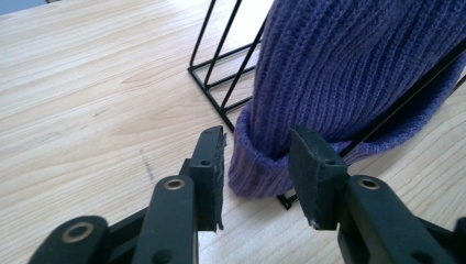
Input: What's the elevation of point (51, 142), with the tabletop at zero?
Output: Its height is 0 cm.
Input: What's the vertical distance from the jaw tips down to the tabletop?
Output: I'd estimate 7 cm.
